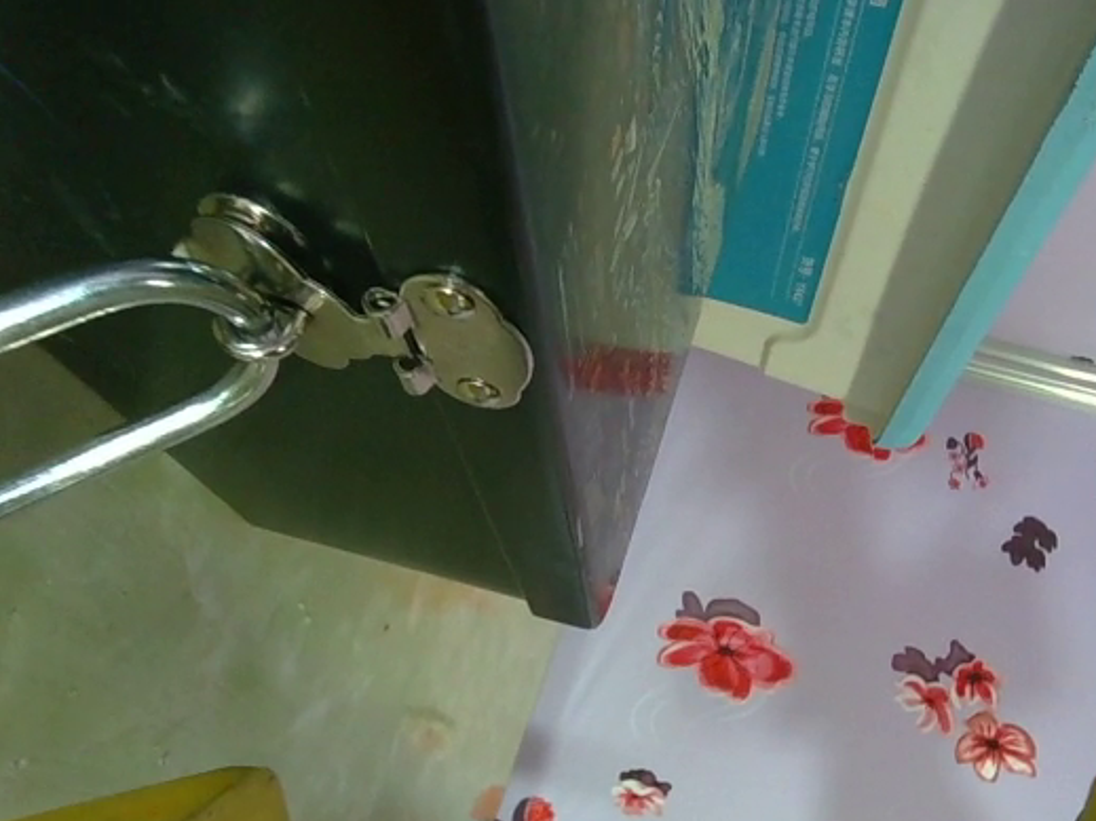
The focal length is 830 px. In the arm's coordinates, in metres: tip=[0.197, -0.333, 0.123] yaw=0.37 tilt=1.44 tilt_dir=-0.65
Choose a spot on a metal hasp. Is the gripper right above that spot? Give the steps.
Metal hasp: pixel (444, 334)
Going straight down, the gripper lands: left of the picture
Offset right in the picture ≈ 0.038 m
Offset up in the picture ≈ 0.015 m
Picture right, in the arm's axes = (cos(yaw), sin(yaw)) = (cos(0.37), sin(0.37)) = (0.932, 0.362)
Picture up, in the arm's axes = (-sin(yaw), cos(yaw)) = (-0.362, 0.932)
Move = offset right × picture right + offset up × picture up = 0.038 × (0.932, 0.362) + 0.015 × (-0.362, 0.932) = (0.030, 0.028) m
Target = tip + move = (0.197, -0.333) + (0.030, 0.028) = (0.227, -0.305) m
Length of the move = √(0.030² + 0.028²) = 0.041 m
Lined up (within 0.02 m)? 0.041 ≥ 0.02, so no
